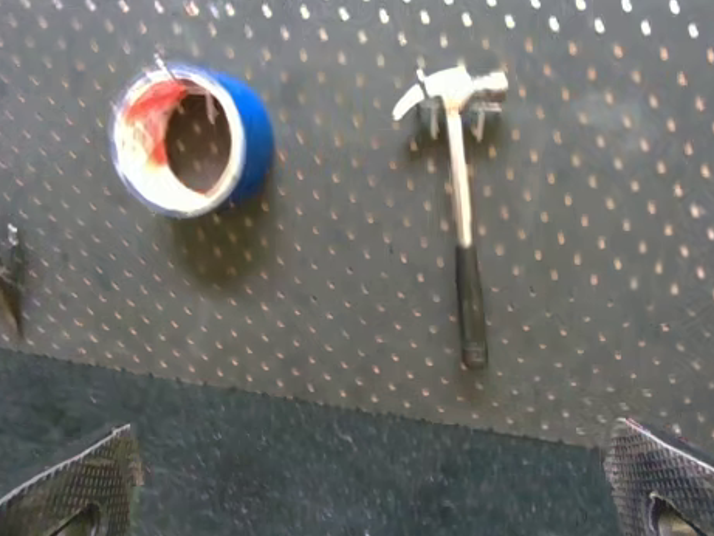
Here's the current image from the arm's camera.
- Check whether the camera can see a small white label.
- No
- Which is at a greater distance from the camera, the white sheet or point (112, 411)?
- I don't see the white sheet anywhere in the frame.
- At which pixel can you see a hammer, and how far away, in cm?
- (459, 208), 32.6 centimeters
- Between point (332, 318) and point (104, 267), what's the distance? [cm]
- About 19.3 centimeters apart.
